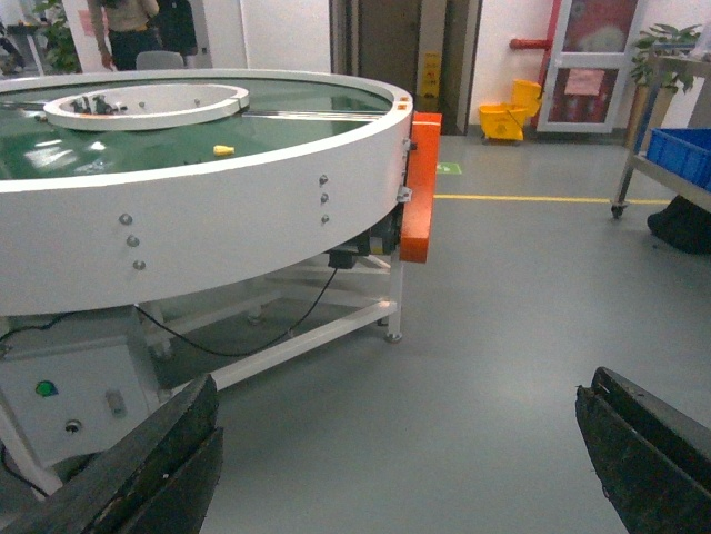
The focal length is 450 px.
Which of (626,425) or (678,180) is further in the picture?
(678,180)

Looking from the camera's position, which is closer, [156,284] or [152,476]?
[152,476]

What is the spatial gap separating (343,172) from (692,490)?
0.97 meters

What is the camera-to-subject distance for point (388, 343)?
169.8 cm

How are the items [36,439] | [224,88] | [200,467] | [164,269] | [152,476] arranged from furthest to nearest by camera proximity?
[224,88], [36,439], [164,269], [200,467], [152,476]

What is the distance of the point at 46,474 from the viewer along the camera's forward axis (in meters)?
1.08

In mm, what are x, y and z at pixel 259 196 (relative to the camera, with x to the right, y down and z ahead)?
(-204, -160, 869)

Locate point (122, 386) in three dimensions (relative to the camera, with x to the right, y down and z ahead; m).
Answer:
(-0.546, 0.244, 1.011)

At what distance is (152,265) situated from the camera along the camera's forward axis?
2.698ft

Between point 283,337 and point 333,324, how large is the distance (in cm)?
22.2

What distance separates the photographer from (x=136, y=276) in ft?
2.69

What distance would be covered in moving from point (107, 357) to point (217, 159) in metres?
0.49

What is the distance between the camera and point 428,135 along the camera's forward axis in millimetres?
1293

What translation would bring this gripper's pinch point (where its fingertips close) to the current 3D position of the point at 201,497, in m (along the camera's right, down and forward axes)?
(-0.047, 0.029, 0.005)

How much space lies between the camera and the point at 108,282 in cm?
80.9

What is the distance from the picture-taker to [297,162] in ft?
2.94

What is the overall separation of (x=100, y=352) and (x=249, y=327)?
0.81 meters

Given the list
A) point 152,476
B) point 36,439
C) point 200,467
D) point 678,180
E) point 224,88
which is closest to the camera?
point 152,476

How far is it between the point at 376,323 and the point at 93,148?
44.23 inches

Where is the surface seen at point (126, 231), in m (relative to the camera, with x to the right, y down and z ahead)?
(-0.414, -0.082, 0.779)

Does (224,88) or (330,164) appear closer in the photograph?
(330,164)

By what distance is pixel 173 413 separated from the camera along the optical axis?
0.09 meters

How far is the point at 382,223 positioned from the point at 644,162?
1889 mm

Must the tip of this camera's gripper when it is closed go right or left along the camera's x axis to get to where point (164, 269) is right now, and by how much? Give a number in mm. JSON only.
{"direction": "left", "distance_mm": 381}

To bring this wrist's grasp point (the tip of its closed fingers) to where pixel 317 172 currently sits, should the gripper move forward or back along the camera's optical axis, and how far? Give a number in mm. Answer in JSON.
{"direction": "forward", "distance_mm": 839}

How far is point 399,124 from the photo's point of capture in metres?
1.17

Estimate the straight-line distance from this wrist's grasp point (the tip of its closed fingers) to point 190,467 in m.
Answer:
0.05
